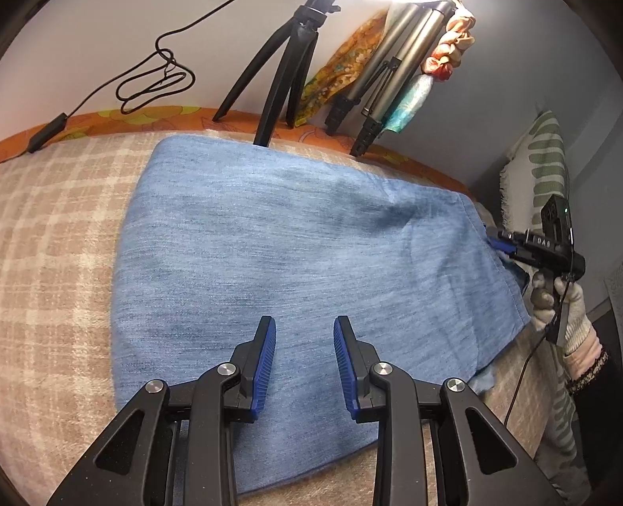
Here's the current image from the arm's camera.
Seen from the camera, the surface at <472, 329> lies further off than the surface at <203, 437> by about 134 mm.
Measured from the camera, the surface at <286, 222> is 154 mm away.
Straight-line distance, the surface at <286, 222> to the surface at <203, 437>: 129 mm.
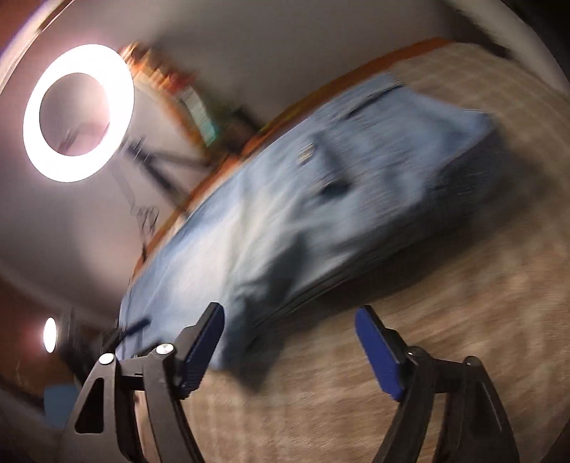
Seen from the camera, the surface at <276, 90> lies further off than the surface at <314, 328> by about 202 mm.
Measured from the camera, the surface at <169, 81> is 218 mm away.
Straight-line distance, the surface at <276, 90> to the surface at <330, 391>: 442 mm.
